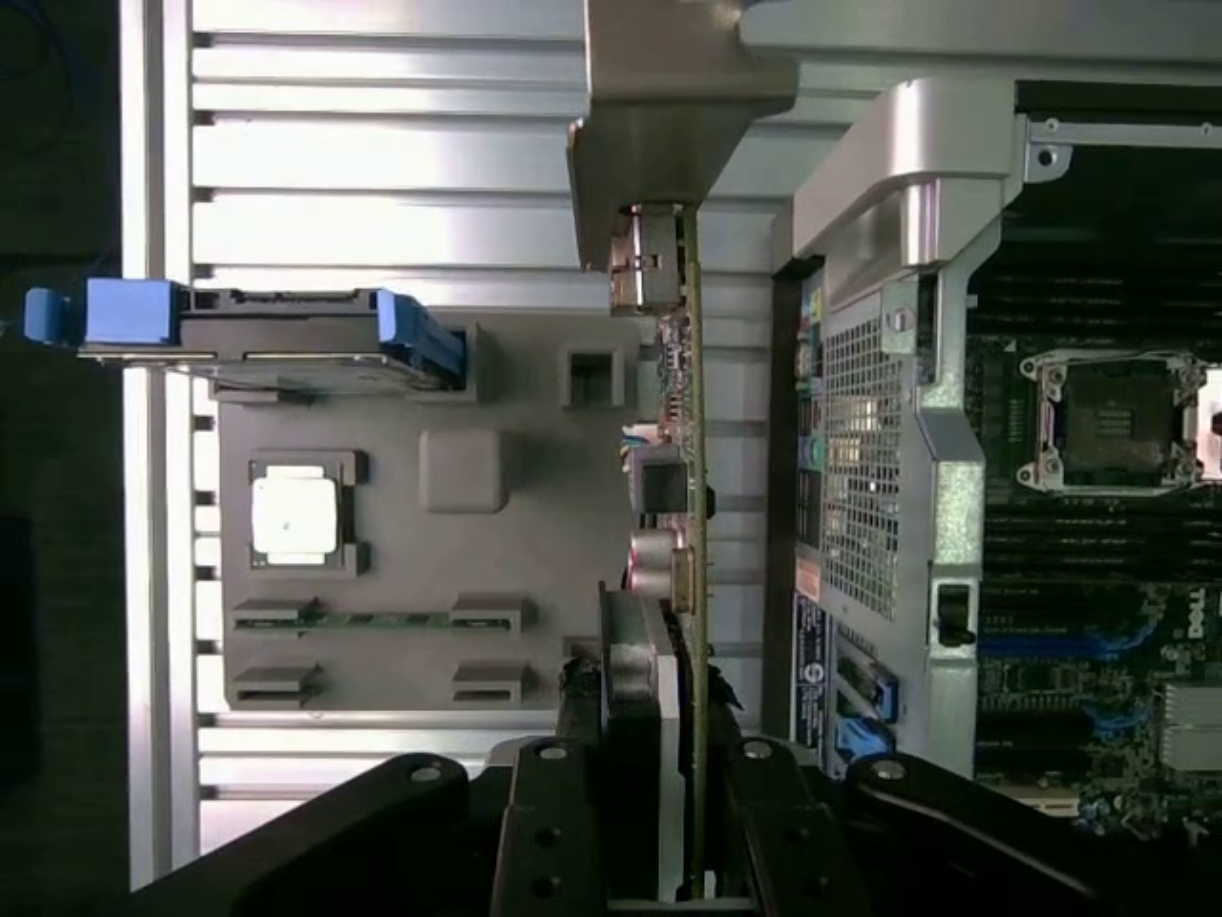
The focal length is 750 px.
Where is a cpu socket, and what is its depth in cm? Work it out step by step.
Location: (1114, 409)
Endpoints: (1038, 421), (1197, 424)
Span in the image = sqrt((1197 - 1038)**2 + (424 - 421)**2) = 159 px
Real span ~ 8.1 cm
Distance = focal length * real span / span in the image = 750 * 8.1 / 159 = 38.2 cm
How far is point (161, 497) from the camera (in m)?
0.393
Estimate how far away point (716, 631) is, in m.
0.405
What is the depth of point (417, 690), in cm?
39.3
